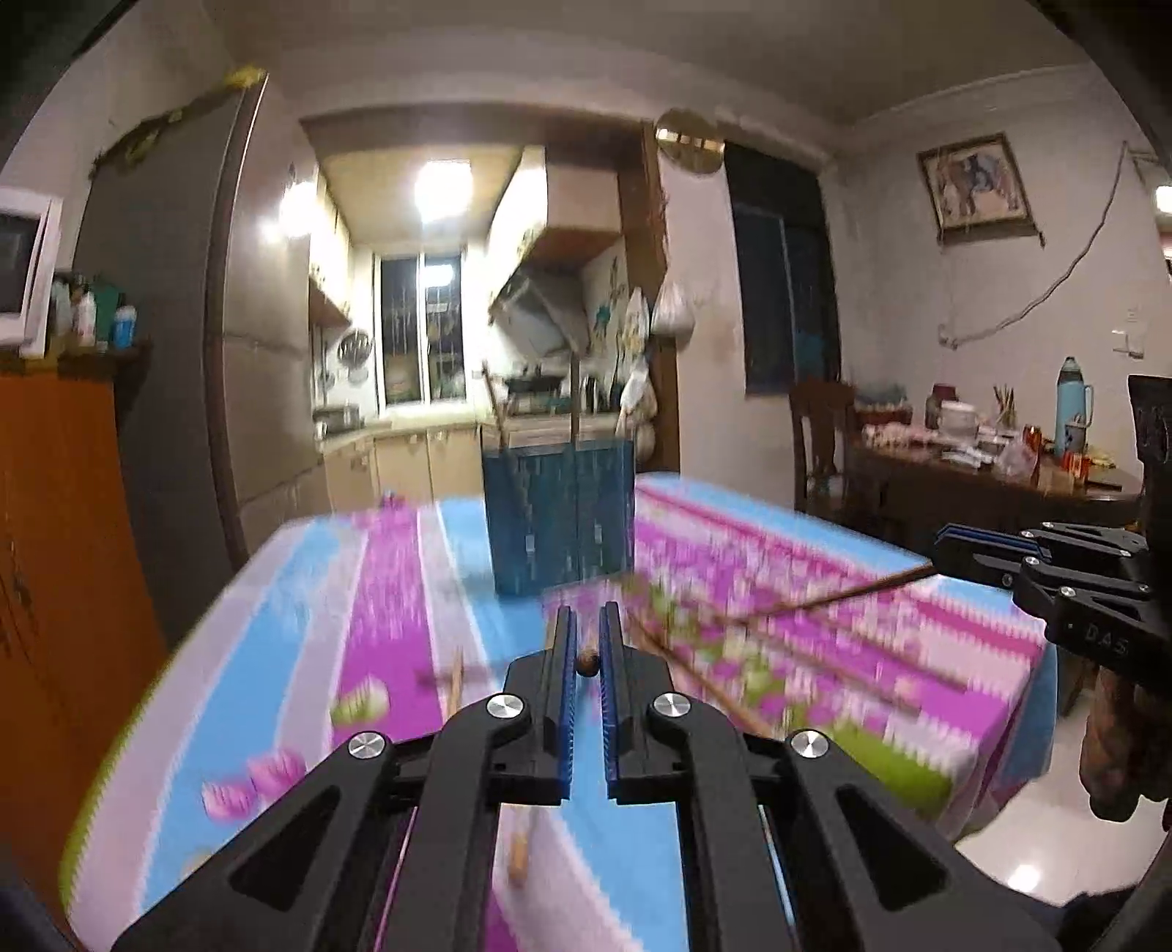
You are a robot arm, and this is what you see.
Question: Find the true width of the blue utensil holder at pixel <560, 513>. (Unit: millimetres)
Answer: Approximately 140 mm.

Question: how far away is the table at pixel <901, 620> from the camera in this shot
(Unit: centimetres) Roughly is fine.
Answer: Its depth is about 31 cm.

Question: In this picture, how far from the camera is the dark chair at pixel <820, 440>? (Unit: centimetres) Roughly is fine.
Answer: It's 197 cm away.

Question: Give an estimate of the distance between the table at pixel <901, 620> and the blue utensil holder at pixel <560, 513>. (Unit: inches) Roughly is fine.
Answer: About 13 in apart.

